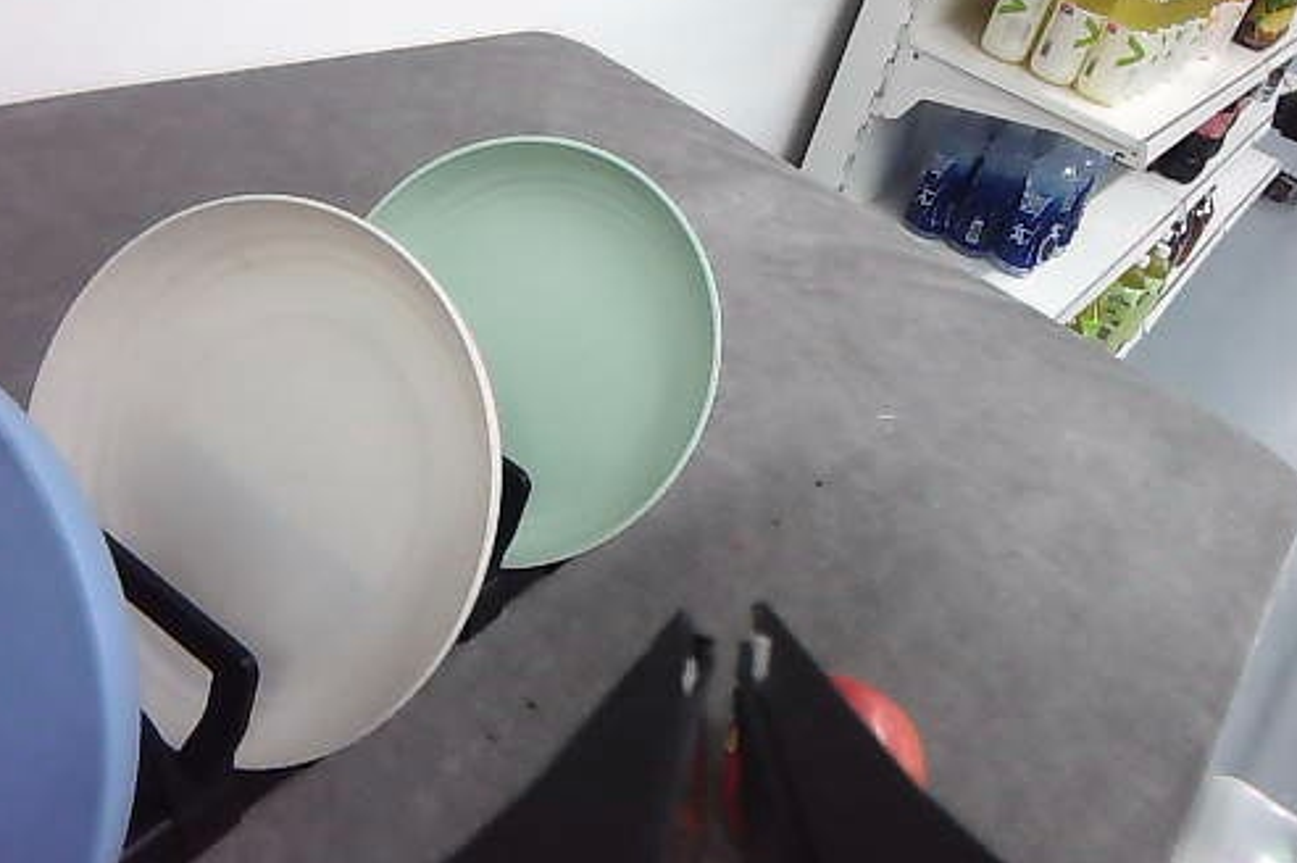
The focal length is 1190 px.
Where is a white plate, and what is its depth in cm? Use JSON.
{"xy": [261, 393], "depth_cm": 46.1}
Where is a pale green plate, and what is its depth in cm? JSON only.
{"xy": [566, 261], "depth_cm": 58.9}
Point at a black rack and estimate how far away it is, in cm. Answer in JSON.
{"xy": [193, 795], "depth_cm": 41.4}
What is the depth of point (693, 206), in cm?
97.4
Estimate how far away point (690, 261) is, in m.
0.550
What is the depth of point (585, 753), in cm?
9.4
